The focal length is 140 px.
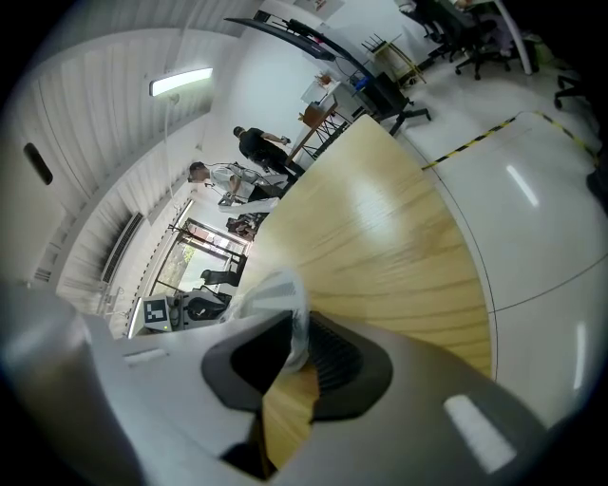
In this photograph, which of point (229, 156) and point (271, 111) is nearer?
point (271, 111)

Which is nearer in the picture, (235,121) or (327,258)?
(327,258)

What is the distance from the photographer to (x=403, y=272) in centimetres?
9.4

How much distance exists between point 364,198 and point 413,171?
6.4cm

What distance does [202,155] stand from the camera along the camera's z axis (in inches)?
141.64

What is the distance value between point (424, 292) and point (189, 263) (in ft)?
20.966

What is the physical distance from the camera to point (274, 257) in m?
0.342

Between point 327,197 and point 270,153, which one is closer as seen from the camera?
point 327,197

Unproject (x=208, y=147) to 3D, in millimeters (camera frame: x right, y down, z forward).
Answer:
(-2769, -2778, 3363)

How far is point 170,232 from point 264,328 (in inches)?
252.03

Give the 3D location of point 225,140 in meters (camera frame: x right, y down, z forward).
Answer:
(-2.069, -2.747, 3.146)

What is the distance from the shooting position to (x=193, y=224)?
480.1 cm

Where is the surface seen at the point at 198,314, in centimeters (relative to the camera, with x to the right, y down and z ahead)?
(-26.3, 18.6, 29.3)

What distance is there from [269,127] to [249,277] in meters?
3.687

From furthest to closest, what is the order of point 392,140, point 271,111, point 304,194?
point 271,111 → point 304,194 → point 392,140

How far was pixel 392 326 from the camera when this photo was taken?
3.26 inches

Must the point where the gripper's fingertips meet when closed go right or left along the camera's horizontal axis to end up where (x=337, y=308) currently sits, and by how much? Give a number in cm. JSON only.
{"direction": "right", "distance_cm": 4.2}

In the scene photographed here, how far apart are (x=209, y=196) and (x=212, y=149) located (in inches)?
80.22

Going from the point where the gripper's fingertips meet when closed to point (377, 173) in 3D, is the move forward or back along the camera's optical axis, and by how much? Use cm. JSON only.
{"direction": "forward", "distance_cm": 5.5}

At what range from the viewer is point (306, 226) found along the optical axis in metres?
0.267

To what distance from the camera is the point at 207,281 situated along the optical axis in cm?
257.5

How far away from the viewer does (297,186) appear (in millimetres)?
438

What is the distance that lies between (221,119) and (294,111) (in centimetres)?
187.4

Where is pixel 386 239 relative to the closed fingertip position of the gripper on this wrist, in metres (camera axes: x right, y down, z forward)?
(0.083, -0.054, 0.013)

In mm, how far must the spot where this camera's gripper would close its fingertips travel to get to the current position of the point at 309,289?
79

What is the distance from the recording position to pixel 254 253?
1.776ft

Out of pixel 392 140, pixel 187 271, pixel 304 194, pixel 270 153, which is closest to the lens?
pixel 392 140
